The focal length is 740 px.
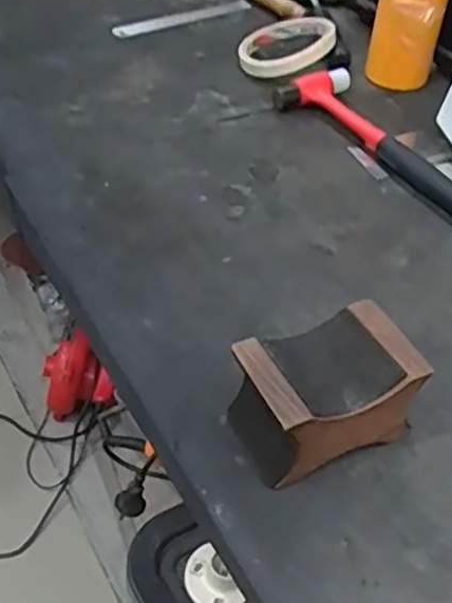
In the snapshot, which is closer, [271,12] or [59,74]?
[59,74]

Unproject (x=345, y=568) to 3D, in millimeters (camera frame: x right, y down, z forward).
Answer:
(62, 137, 366)

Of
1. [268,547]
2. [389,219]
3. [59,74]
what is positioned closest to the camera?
[268,547]

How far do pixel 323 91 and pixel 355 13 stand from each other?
0.201 meters

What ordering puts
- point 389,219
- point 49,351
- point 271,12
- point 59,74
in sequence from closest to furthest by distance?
1. point 389,219
2. point 59,74
3. point 271,12
4. point 49,351

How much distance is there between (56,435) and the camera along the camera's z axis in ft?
4.327

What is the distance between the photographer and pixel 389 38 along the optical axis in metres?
0.703

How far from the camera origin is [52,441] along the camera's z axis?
4.267 feet

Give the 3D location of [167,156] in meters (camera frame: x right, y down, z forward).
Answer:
(-0.048, -0.118, 0.620)

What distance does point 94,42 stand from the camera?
74.3cm

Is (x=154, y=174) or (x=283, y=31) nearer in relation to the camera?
(x=154, y=174)

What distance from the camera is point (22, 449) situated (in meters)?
1.311

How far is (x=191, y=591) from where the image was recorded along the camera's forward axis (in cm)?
74.5

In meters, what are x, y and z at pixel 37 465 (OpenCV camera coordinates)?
(-0.335, 0.290, 1.286)

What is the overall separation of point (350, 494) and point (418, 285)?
0.620 feet

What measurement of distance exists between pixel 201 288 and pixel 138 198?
0.112m

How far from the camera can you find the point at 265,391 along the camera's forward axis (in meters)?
0.377

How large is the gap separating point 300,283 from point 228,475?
169 mm

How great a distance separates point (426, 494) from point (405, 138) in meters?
0.370

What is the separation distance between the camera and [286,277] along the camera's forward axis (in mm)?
530

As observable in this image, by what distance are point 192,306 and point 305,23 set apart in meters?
0.396

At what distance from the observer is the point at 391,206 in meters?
0.599

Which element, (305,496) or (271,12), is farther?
(271,12)
